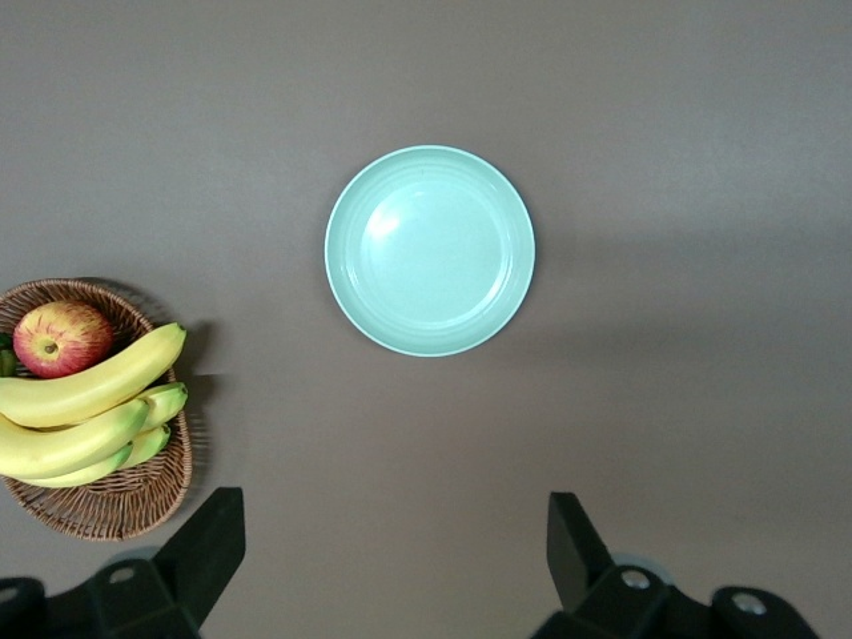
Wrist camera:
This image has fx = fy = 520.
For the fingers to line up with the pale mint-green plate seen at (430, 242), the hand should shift 10 mm right.
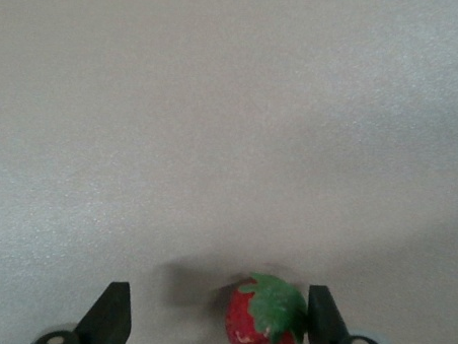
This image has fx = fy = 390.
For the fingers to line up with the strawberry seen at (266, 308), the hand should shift 19 mm right.
